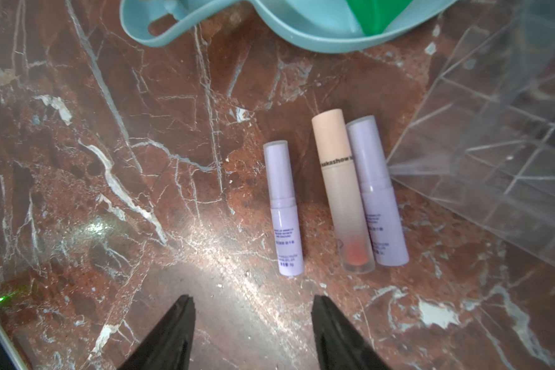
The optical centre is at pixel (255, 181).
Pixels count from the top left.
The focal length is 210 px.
(1) If the gripper had to move its fingertip point to the lid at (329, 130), what x, y, z displacement in centimetres along the camera axes (x right, y up, z backward) would that be?
Solution: (4.5, 8.0, -3.0)
(2) Work out the vector from the gripper's fingertips to the blue dustpan, giving x, y, z in centimetres along the camera axes x right, y up, z backward.
Solution: (4.0, 14.9, -4.3)
